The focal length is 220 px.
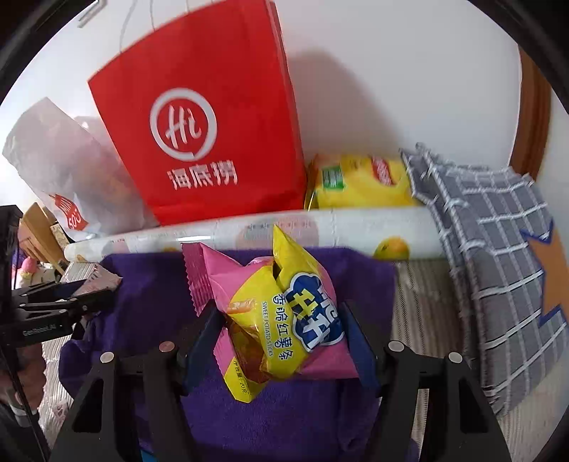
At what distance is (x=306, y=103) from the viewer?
0.878ft

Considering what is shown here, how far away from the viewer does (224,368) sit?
11.2 centimetres

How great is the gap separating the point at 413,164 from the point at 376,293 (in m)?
0.198

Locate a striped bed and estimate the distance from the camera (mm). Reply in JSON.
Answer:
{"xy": [420, 313], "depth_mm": 178}

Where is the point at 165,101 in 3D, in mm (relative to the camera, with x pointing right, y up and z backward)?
(-116, 147, -161)

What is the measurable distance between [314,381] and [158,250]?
0.727 feet

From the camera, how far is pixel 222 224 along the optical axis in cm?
23.1

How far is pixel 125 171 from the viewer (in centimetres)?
27.3

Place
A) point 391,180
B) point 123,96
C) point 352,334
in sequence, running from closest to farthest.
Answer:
point 352,334, point 123,96, point 391,180

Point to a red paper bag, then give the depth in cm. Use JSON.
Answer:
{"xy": [213, 124], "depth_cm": 18.2}

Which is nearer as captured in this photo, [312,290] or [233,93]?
[312,290]

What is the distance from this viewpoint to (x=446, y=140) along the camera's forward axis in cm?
25.9

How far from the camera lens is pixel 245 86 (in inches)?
5.86

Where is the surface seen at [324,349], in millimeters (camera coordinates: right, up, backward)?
(20, -47, -92)

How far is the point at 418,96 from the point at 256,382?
393 mm

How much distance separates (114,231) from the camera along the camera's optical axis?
0.281m

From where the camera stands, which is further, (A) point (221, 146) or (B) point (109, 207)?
(B) point (109, 207)

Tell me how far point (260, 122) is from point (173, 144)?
103 mm

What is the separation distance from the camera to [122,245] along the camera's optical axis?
0.249 m
